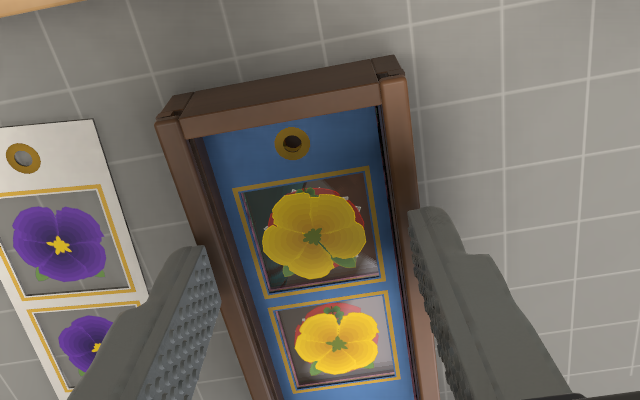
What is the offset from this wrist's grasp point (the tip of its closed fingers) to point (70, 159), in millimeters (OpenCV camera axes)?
(-75, -29, 13)

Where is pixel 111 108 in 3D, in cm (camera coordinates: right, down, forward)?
(-6.2, -2.7, 15.8)

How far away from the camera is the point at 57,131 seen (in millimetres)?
161

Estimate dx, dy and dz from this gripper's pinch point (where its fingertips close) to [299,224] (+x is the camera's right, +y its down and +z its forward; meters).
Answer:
(-0.004, -0.009, 0.017)

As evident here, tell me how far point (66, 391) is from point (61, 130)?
0.380 ft

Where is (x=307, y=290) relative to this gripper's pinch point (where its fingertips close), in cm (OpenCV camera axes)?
(-0.2, 1.4, 3.0)

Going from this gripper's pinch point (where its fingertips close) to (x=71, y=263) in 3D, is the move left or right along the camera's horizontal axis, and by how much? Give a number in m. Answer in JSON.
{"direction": "left", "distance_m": 0.084}

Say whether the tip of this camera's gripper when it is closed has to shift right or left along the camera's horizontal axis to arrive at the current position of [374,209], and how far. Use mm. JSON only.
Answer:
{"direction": "right", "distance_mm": 20}

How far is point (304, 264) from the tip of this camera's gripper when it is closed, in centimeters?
2.5

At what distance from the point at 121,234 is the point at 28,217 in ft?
0.099

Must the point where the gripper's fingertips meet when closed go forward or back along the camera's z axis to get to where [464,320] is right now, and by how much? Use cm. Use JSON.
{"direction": "back", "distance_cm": 5.4}

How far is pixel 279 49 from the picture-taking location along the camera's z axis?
15.1 cm

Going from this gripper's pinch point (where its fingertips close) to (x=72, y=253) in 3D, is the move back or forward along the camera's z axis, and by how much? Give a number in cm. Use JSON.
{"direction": "forward", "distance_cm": 3.1}

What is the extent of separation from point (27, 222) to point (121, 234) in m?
0.031

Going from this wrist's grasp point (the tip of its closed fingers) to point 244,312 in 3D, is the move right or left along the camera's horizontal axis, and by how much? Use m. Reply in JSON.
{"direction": "left", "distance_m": 0.022}

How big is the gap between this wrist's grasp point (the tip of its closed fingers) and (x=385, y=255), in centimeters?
3.3

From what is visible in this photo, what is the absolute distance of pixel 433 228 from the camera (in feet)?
0.431

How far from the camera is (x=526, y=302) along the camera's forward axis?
0.198 metres

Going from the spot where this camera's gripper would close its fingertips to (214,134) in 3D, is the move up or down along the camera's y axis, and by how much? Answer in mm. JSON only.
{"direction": "up", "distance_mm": 34}

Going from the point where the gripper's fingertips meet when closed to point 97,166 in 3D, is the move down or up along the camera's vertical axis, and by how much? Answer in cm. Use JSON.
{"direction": "up", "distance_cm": 2.7}
